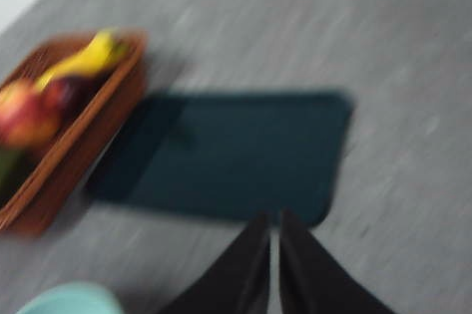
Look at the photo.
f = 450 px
1. Is it false that the wicker basket at (30, 210) sits right of the photo's centre?
Yes.
2. Would a gripper starting at the right edge of the image have less or more risk of hitting the wicker basket at (30, 210) than one at the left edge?
Less.
